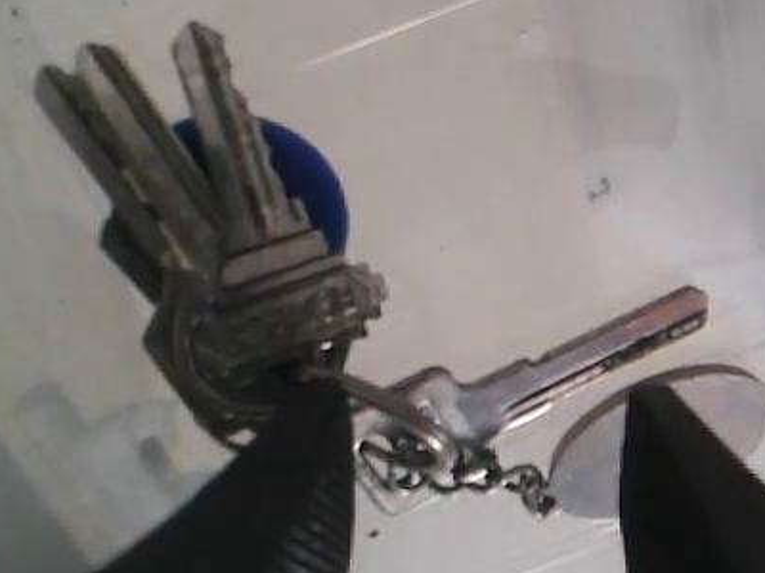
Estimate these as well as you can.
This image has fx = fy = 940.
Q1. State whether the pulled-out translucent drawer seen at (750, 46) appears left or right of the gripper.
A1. right

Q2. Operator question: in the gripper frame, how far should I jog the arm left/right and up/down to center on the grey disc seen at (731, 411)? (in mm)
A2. 88 mm right, then 123 mm down

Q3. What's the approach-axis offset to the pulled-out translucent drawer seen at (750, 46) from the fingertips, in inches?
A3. 7.8 in

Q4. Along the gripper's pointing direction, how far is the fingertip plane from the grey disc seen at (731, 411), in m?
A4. 0.195 m

